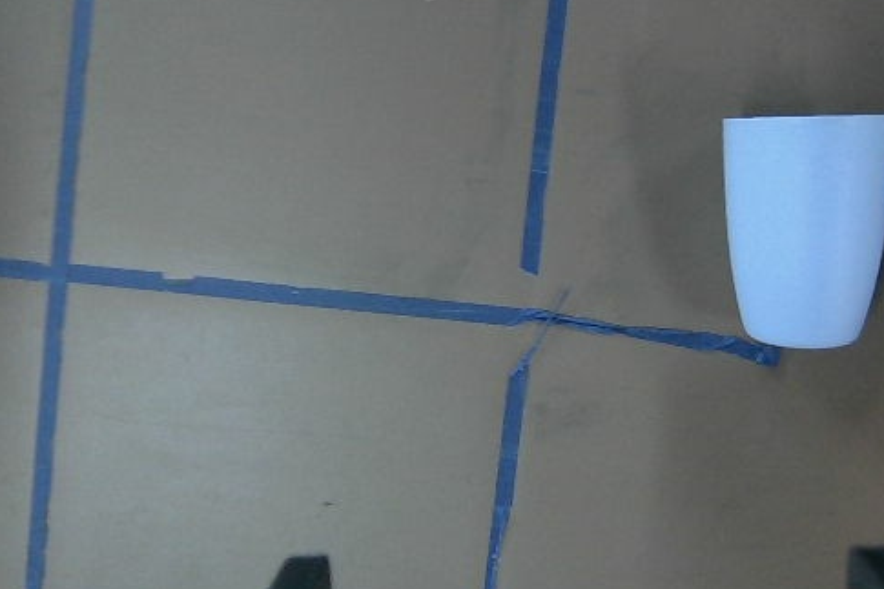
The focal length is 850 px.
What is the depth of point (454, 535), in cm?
45.1
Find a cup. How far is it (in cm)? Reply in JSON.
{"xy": [806, 177], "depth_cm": 37.7}
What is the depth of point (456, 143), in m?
0.44
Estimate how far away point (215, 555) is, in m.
0.45
